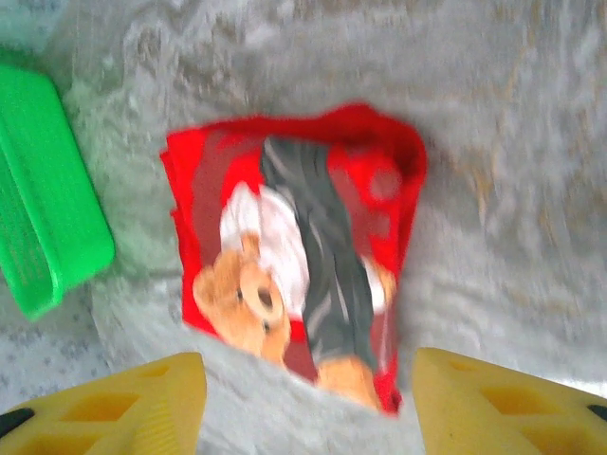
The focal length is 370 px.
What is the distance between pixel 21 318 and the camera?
25.83 inches

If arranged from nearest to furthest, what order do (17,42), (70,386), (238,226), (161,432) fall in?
(161,432)
(238,226)
(17,42)
(70,386)

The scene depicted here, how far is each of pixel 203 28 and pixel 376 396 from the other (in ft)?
1.116

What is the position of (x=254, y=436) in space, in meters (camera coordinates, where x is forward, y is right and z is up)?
(0.431, -0.059, -0.245)

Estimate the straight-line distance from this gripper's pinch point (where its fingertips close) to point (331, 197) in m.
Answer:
0.149

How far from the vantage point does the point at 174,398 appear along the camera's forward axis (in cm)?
7.4

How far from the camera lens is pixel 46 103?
528 millimetres

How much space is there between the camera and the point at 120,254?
21.64 inches

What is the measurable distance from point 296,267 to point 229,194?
9.0cm

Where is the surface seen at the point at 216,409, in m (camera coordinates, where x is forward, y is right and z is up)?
(0.473, -0.113, -0.234)

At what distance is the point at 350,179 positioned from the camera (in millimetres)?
215

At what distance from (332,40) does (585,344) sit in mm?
242

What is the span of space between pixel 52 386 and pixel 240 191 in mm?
644

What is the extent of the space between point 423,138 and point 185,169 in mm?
216

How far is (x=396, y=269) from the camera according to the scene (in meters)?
0.224

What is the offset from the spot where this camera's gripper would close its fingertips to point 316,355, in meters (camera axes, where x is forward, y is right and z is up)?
(0.186, 0.008, -0.061)

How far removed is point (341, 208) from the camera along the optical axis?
0.230 meters

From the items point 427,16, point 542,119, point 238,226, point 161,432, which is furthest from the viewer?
point 238,226

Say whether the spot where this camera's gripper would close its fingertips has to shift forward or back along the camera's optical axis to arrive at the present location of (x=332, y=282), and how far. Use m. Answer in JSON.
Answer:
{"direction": "forward", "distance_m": 0.159}

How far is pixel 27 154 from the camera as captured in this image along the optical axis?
47.9cm

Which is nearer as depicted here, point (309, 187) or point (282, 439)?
point (309, 187)

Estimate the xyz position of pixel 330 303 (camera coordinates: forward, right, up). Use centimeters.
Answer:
(25.8, 1.8, -5.3)

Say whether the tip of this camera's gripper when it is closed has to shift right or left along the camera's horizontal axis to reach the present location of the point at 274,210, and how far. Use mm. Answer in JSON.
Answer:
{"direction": "left", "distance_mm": 23}

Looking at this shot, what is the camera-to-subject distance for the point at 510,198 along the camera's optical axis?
208mm

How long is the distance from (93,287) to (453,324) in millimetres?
625

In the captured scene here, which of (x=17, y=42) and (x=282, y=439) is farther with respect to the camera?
(x=17, y=42)

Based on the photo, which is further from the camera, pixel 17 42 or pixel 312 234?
pixel 17 42
